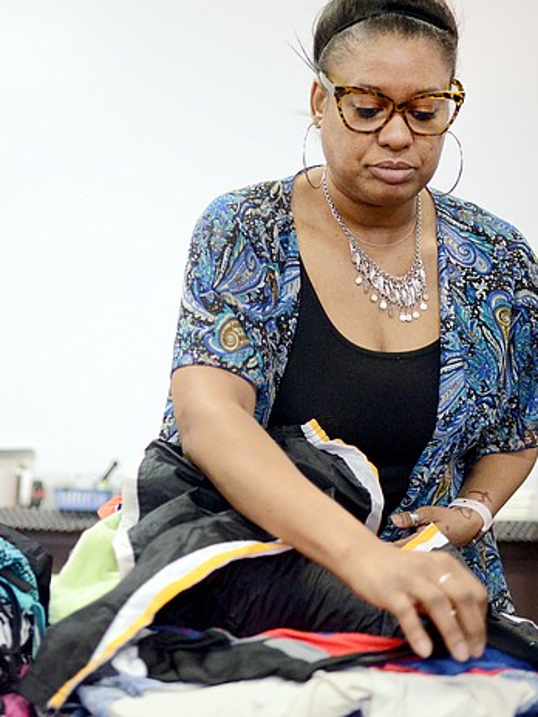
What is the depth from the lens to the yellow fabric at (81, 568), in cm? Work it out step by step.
Edge pixels: (121, 514), (49, 621)
Actual span across the line of sight ≈ 11.9 cm
Apparent span = √((121 - 49)² + (621 - 514)²) = 129 px
Focal length ≈ 1290 px
Depth = focal length × actual span / apparent span = 1290 × 11.9 / 129 = 119.0 cm
